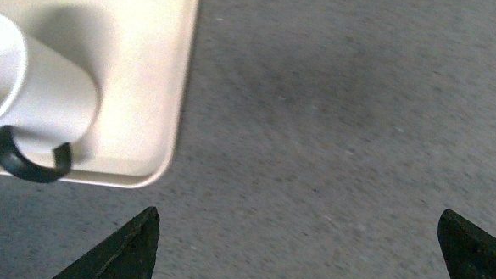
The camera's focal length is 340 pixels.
Q1. By how much, and which way, is the mug at pixel (40, 97) off to the side of the gripper (millimetres)? Reply in plain English.
A1. 176 millimetres to the left, roughly.

Q2. Tool tip moves 300 millimetres along its heading. Still short of the mug at pixel (40, 97) afterwards? Yes or no?
A2. No

